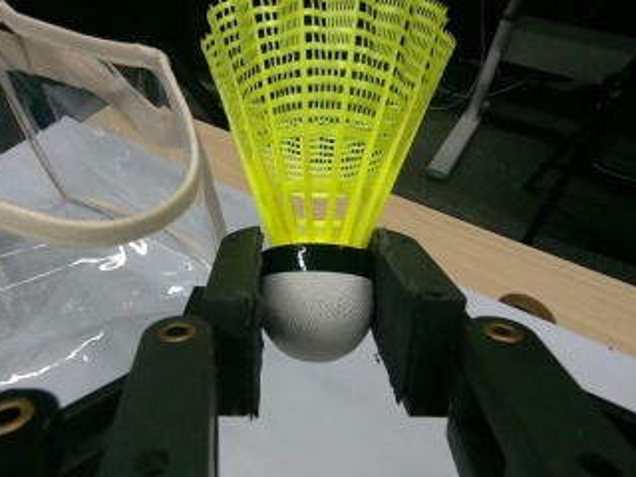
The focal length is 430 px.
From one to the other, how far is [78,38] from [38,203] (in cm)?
26.1

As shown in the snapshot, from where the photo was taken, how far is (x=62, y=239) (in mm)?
131

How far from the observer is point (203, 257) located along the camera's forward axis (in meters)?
0.367

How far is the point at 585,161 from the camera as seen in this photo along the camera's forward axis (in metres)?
0.891

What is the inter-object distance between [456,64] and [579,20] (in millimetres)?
552

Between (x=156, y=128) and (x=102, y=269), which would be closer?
(x=156, y=128)

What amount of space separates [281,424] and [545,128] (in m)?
1.654

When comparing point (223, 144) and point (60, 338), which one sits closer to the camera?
point (60, 338)

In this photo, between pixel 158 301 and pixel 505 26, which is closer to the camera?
pixel 158 301

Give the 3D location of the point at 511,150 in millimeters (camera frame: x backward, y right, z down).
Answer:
(-1528, 653, -301)

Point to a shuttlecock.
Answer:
[326, 150]

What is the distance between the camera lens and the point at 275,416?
29.2 cm

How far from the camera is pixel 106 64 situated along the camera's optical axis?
9.14 inches

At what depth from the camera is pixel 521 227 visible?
1.295m

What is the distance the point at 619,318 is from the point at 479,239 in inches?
5.01

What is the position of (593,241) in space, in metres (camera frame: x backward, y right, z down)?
(-1.273, 0.763, 0.008)

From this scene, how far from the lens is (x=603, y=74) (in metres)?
1.346

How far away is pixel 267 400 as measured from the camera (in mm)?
299
